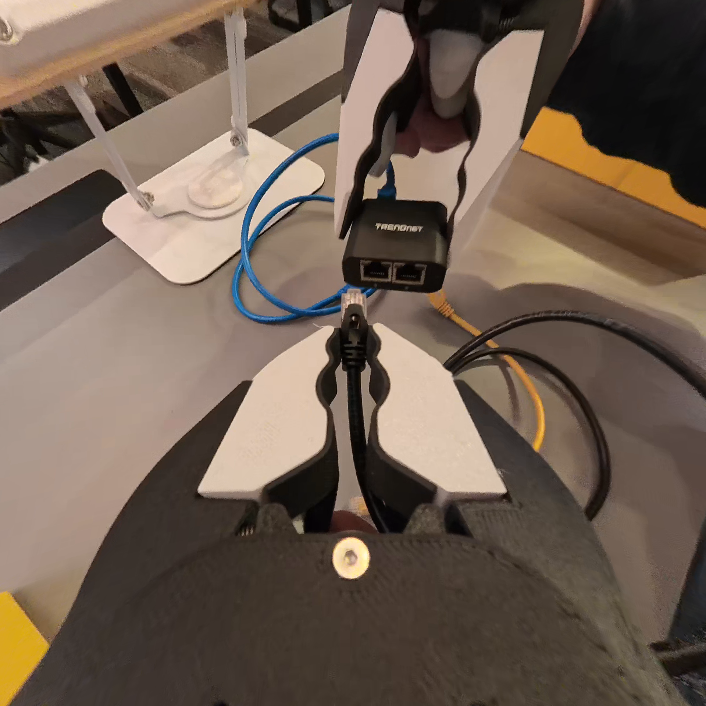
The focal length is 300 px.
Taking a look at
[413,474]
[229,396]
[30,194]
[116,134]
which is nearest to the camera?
[413,474]

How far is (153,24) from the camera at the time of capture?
0.645 ft

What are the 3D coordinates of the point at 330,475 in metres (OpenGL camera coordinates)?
(-0.006, -0.032, -0.077)

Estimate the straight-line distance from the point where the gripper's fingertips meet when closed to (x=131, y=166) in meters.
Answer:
0.432

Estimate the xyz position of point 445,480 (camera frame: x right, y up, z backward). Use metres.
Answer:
(0.020, -0.028, -0.065)

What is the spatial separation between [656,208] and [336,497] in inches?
18.49

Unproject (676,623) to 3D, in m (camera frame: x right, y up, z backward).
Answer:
(0.229, -0.191, -0.209)

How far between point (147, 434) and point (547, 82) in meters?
0.333

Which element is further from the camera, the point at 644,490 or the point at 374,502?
the point at 644,490

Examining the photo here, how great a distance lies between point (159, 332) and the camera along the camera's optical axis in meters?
0.281

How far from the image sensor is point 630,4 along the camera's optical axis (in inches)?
6.30

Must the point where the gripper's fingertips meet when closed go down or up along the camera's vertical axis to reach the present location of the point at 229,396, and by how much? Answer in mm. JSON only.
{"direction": "down", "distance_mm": 23}

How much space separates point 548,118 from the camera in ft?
1.125

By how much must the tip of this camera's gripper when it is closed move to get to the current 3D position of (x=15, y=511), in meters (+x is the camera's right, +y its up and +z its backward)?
(-0.250, -0.128, -0.076)

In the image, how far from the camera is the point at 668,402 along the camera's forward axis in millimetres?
249

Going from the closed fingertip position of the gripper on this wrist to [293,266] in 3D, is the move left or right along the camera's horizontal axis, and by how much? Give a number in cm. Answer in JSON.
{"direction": "left", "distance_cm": 6.2}

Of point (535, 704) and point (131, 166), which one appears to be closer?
point (535, 704)

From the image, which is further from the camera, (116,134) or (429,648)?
(116,134)

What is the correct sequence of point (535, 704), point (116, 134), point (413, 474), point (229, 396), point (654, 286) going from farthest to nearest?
1. point (116, 134)
2. point (654, 286)
3. point (229, 396)
4. point (413, 474)
5. point (535, 704)

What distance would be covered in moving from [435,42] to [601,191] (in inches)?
12.78

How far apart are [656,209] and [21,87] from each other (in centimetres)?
56.6

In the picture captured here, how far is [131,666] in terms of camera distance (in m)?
0.039

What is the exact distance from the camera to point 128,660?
0.129ft

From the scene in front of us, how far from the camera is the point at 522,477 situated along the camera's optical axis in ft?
0.215

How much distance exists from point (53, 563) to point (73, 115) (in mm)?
2022

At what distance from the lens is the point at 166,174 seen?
0.365m

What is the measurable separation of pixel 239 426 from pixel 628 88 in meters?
0.290
